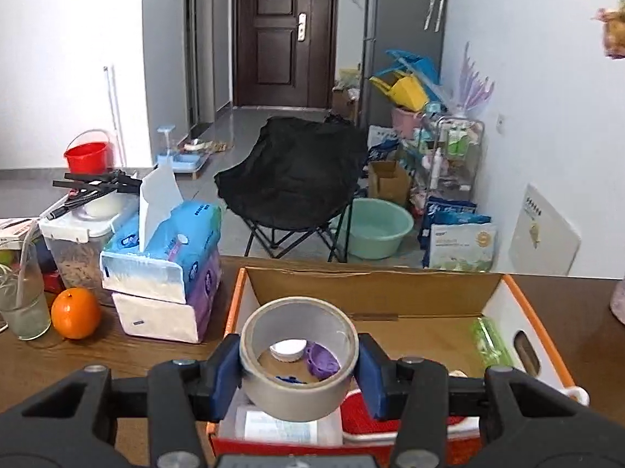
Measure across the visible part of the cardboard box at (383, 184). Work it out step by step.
Physical size ≈ 23.4 cm
Edges: (369, 184), (410, 184)
Size in the image = 410 - 369 = 41 px
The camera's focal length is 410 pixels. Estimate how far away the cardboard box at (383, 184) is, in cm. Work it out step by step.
Distance = focal length * physical size / size in the image = 410 * 23.4 / 41 = 234.0 cm
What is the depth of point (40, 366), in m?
0.395
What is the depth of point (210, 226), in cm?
46.4
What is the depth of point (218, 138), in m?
3.504
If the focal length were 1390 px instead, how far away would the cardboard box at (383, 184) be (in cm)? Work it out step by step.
Distance = focal length * physical size / size in the image = 1390 * 23.4 / 41 = 793.3 cm
